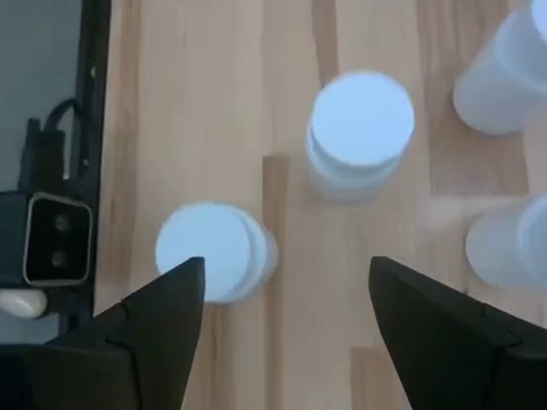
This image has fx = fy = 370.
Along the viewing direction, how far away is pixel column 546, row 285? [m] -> The depth is 0.137 m.
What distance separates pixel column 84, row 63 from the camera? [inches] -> Around 9.0 in.
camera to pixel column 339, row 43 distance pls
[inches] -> I'd say 8.3 in.
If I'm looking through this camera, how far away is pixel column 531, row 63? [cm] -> Its depth is about 13.9 cm.
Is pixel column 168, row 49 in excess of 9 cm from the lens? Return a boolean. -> True
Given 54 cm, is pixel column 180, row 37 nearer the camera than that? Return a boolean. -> True
